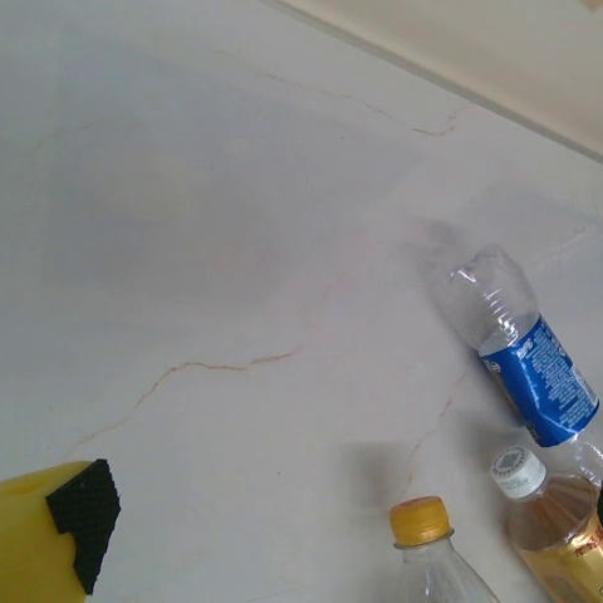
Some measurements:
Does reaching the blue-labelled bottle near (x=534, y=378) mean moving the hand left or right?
right
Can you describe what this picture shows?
Three plastic bottles, one with a blue label, one with a yellow cap and one with a white cap and brown contents, lie at the lower right of a pale surface, with a yellow and black gripper part at the lower left.
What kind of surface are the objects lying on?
A smooth whitish surface with thin brown, crack-like lines.
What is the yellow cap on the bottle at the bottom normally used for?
It closes the bottle so that the drink inside doesn't spill.
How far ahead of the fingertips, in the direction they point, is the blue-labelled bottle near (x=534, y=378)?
203mm
